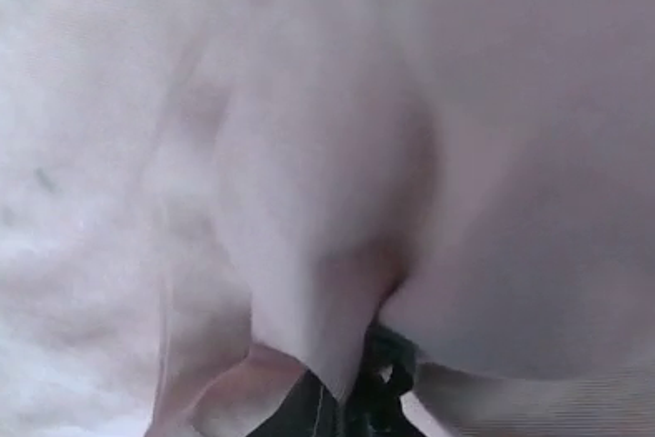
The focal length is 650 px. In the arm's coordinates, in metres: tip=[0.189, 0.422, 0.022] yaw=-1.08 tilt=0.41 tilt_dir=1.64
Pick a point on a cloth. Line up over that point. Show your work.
Cloth: pixel (150, 145)
Spot straight below the gripper: (342, 376)
Offset right in the picture ~ -0.045 m
Offset up in the picture ~ 0.048 m
Picture right, in the arm's axes = (cos(yaw), sin(yaw)) = (cos(-1.08), sin(-1.08)) = (0.471, -0.882)
Picture up, in the arm's axes = (-sin(yaw), cos(yaw)) = (0.882, 0.471)
Move = offset right * picture right + offset up * picture up = -0.045 * (0.471, -0.882) + 0.048 * (0.882, 0.471) = (0.021, 0.062) m
Goal = tip + move = (0.189, 0.422) + (0.021, 0.062) = (0.210, 0.484) m
Length of the move = sqrt(0.021**2 + 0.062**2) = 0.065 m
Lined up before moving (within 0.02 m)? 0.065 >= 0.02, so no
